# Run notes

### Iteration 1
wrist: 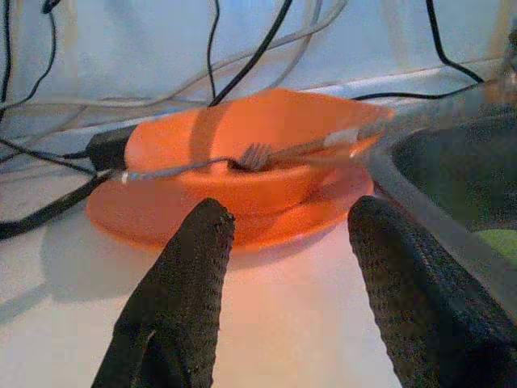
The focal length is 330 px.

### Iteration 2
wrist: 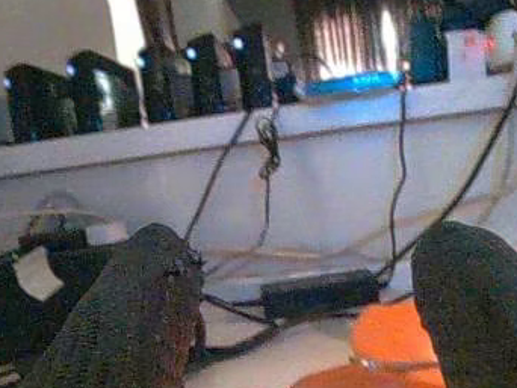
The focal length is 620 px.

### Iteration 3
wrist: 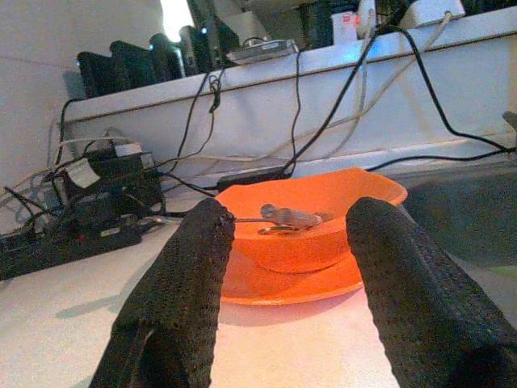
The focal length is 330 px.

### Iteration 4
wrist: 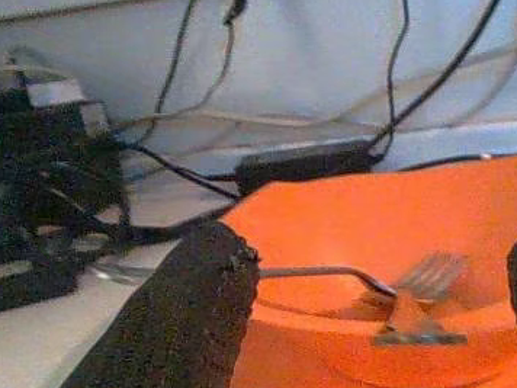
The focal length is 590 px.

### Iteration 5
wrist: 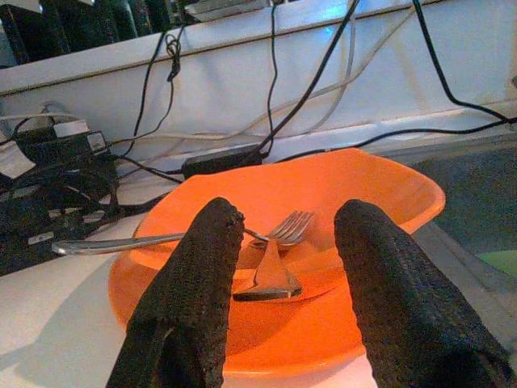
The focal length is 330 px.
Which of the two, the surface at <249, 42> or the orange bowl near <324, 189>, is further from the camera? surface at <249, 42>
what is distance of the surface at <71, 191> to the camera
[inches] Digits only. 18.7
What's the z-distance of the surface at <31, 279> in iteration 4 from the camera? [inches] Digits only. 15.9
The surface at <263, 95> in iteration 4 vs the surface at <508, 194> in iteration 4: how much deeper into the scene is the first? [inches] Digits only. 12.5
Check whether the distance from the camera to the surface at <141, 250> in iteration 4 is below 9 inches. No
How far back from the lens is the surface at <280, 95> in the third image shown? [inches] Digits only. 24.3
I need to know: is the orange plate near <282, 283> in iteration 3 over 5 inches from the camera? Yes
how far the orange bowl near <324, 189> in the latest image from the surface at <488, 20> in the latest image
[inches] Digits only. 15.9
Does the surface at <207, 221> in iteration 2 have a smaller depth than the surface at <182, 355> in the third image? No
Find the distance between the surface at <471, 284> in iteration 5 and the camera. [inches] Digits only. 7.8
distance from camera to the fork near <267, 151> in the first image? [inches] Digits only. 11.6
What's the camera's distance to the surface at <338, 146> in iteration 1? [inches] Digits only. 7.1
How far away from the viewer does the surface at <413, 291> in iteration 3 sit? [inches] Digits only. 2.6
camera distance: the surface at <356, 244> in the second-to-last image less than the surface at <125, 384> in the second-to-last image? No
